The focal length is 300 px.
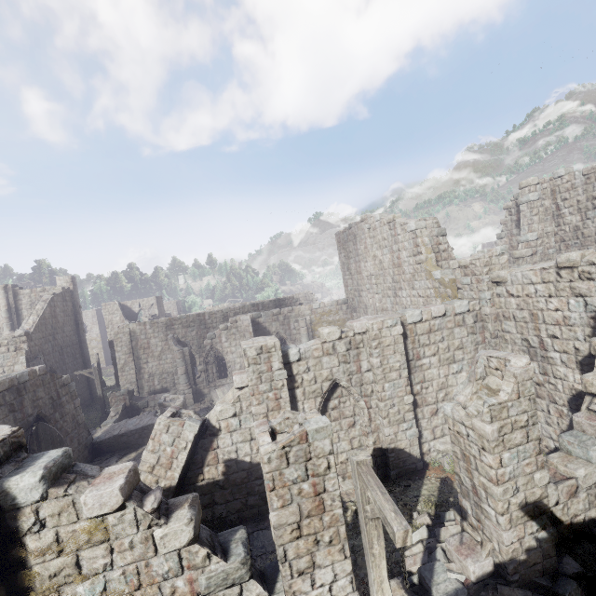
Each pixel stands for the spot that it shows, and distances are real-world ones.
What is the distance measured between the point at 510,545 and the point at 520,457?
185cm

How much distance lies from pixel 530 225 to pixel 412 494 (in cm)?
1744

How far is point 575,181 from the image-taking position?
55.3ft

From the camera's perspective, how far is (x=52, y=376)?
47.3ft

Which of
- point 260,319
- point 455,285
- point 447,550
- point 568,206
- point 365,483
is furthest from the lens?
point 260,319

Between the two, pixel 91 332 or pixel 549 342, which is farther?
pixel 91 332

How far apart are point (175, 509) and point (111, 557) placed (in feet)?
3.51

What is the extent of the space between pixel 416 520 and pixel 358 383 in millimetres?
4361

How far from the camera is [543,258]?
18.6 meters

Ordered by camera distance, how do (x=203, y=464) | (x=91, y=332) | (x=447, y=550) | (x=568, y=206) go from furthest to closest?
(x=91, y=332) > (x=568, y=206) > (x=203, y=464) > (x=447, y=550)

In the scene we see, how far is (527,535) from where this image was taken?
6.40 meters

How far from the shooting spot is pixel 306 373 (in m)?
10.8

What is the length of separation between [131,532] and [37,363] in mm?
23330

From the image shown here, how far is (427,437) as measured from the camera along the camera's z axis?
11.9 metres

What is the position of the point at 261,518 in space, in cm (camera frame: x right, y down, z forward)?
(-128, 767, 1038)

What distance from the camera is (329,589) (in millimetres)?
5438

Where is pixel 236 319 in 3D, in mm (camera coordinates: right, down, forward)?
(-5020, 1774, 24156)

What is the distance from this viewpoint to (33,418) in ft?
41.4

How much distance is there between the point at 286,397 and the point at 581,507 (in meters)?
8.05

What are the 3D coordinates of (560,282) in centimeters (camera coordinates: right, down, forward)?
(850, -50, 966)

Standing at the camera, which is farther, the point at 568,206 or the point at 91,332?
the point at 91,332

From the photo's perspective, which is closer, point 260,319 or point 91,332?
point 260,319

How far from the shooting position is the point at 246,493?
10367 mm
